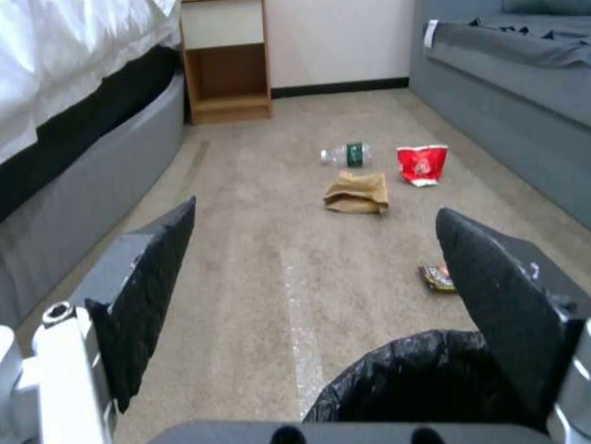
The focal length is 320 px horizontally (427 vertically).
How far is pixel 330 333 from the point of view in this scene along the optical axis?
596 millimetres

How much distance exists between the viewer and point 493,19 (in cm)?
127.9

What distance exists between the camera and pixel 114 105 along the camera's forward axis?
0.904m

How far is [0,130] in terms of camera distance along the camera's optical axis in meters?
0.469

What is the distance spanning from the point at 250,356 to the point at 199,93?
134.0 cm

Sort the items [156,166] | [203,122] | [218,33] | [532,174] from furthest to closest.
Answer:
[203,122], [218,33], [156,166], [532,174]

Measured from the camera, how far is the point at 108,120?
34.77 inches

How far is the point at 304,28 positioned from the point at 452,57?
2.624 feet

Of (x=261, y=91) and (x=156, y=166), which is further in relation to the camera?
(x=261, y=91)

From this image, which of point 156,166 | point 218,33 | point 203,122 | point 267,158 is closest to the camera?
point 156,166

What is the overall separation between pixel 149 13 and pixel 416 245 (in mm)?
1055

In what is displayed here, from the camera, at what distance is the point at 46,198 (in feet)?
2.160

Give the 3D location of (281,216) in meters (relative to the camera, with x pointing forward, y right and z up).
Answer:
(0.905, -0.039, 0.011)

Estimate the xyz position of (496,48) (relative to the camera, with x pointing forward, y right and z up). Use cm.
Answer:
(102.9, 65.9, 42.8)

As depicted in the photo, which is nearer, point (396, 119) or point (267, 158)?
point (267, 158)

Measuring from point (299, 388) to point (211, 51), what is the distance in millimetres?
1559

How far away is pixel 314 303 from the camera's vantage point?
65.5 cm

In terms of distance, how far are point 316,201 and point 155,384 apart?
58.3cm

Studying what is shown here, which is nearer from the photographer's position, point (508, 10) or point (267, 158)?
point (267, 158)

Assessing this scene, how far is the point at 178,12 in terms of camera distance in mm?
1278

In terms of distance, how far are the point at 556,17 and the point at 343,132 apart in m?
0.857

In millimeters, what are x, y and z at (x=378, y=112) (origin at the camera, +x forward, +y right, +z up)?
(1572, 413, 412)

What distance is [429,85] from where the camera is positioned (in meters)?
1.578
